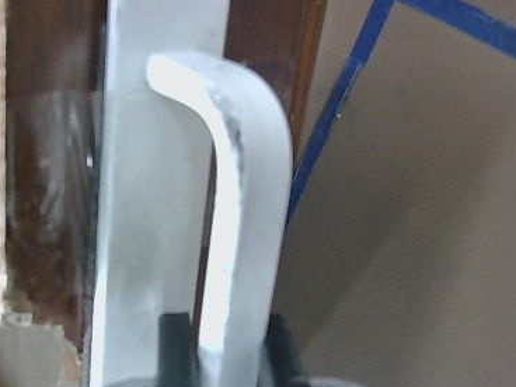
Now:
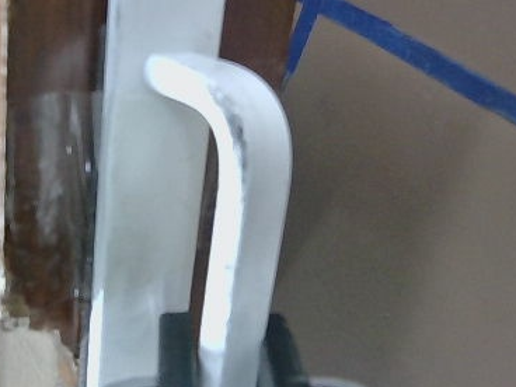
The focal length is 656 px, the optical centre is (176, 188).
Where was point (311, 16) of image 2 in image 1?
[387, 2]
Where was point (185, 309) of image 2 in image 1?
moved
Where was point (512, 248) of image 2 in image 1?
out of view
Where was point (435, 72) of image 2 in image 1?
out of view
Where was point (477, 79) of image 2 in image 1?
out of view
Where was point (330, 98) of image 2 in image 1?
[408, 91]
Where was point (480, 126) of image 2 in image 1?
out of view
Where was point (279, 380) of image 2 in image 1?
on the gripper
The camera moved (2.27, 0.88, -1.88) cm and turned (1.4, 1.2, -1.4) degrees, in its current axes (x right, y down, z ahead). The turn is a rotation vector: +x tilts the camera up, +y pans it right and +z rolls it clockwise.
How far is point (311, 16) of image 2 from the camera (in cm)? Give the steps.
In image 1: (387, 2)
Lens distortion: small
With the camera's turn undone = (387, 2) rotated by (-1.4, -1.2, 1.4) degrees = (375, 25)
Parallax in x = 375 - 311 = 64 px
Pixels from centre = 375 - 176 = 199 px
Depth = (focal length · move right - pixels from centre · move ahead) / parallax = (656 · 2.27 - 199 · (-1.88)) / 64 = (1489.12 - (-374.12)) / 64 = 1863.24 / 64 = 29.1 cm
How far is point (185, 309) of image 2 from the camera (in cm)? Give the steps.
In image 1: it moved, so can't triangulate
Estimated depth ≈ 14.9 cm
